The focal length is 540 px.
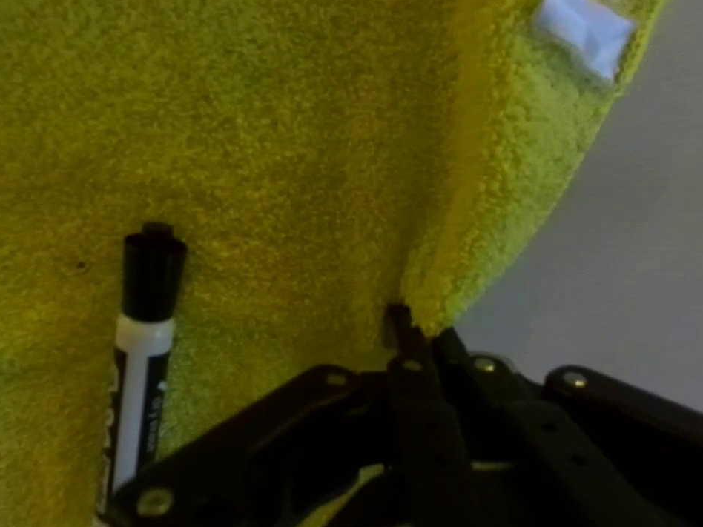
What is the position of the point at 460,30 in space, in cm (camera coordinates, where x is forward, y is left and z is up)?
(14.4, -2.8, 6.1)

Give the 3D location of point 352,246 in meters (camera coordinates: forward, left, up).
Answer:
(0.166, 0.000, 0.005)

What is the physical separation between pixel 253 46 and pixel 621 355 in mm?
154

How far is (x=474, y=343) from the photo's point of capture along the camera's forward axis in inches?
7.26

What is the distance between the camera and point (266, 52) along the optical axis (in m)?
0.150

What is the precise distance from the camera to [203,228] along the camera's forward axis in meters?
0.163

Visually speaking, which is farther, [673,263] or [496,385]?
[673,263]

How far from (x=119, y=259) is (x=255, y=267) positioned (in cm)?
4.3

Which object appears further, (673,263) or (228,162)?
(673,263)

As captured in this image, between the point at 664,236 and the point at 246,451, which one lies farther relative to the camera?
the point at 664,236

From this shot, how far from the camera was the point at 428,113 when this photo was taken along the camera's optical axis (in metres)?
0.152

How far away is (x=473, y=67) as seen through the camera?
0.140 m

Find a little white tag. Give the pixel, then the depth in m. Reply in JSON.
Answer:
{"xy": [586, 33], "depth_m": 0.132}

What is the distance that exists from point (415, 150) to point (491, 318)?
0.063 metres

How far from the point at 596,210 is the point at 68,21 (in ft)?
0.537

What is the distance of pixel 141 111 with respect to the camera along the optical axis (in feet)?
0.508

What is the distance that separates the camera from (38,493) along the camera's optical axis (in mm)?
194

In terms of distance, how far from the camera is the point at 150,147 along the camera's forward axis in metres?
0.157
